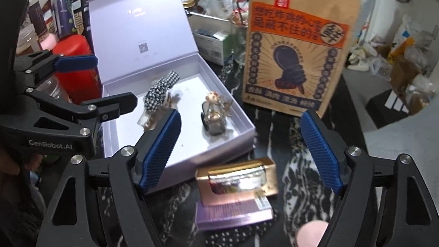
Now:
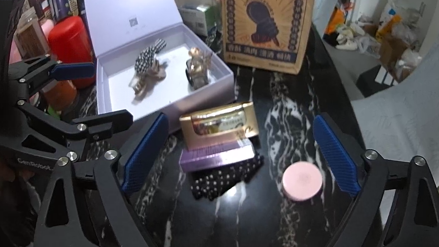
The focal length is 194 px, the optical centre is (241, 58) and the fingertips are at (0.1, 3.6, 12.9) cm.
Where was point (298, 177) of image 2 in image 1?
[312, 236]
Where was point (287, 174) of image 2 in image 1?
[302, 232]
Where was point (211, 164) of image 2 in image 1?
[228, 225]
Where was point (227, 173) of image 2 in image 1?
[243, 231]
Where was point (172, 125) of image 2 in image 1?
[186, 174]
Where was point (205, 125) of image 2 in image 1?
[223, 185]
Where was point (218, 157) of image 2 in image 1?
[236, 219]
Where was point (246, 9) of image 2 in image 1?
[273, 53]
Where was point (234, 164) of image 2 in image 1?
[251, 224]
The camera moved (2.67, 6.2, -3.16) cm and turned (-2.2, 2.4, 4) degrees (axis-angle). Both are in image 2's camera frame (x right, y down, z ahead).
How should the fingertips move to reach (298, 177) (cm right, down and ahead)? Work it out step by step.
Match in image 1: (312, 236)
Lens distortion: too large to triangulate
Depth by eye ≈ 19.4 cm
Right of the camera ≈ 6.8 cm
Down from the camera ≈ 14.3 cm
Offset = (right, down, depth) - fingertips = (6.8, 14.3, 19.4) - (0.1, 3.6, 12.9) = (6.7, 10.7, 6.5) cm
Between the fingers? no
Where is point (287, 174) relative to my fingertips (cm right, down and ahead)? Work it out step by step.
Match in image 1: (302, 232)
Lens distortion: too large to triangulate
Depth by eye ≈ 19.9 cm
Right of the camera ≈ 5.5 cm
Down from the camera ≈ 13.9 cm
Offset = (right, down, depth) - fingertips = (5.5, 13.9, 19.9) - (0.1, 3.6, 12.9) = (5.4, 10.3, 7.0) cm
Between the fingers? no
